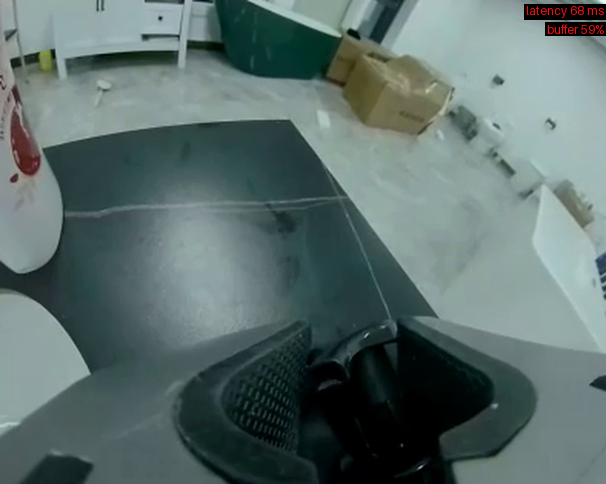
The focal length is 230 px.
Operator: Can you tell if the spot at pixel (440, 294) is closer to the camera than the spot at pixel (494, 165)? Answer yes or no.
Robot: yes
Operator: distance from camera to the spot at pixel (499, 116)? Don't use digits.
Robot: two hundred sixty-two centimetres
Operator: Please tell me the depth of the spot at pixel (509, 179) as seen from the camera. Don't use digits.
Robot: two hundred sixty-six centimetres
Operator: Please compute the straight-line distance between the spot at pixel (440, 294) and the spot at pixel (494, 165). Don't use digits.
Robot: three hundred six centimetres
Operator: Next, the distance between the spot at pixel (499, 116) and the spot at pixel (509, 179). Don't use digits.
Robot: one hundred eleven centimetres
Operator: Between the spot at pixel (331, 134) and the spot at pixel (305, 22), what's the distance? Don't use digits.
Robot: one hundred eighteen centimetres
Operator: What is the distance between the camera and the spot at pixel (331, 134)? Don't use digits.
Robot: one hundred sixty-two centimetres
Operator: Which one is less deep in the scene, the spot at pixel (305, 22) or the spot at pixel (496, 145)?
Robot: the spot at pixel (305, 22)
